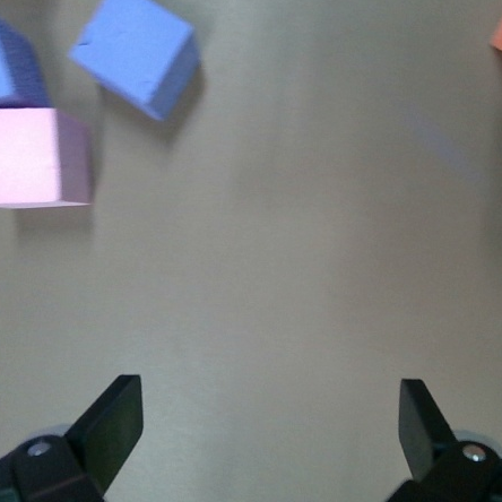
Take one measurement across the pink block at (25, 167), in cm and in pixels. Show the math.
True size ≈ 6.6 cm
Endpoints: (23, 107), (27, 207)
Apparent size = √((27 - 23)² + (207 - 107)²) = 100 px
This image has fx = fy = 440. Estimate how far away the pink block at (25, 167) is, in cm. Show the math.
Depth = focal length × true size / apparent size = 440 × 6.6 / 100 = 29.0 cm
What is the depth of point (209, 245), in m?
0.36
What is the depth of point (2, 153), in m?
0.29
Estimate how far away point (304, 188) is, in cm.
37.0
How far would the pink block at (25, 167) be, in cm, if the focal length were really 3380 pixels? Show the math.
Depth = focal length × true size / apparent size = 3380 × 6.6 / 100 = 223.1 cm
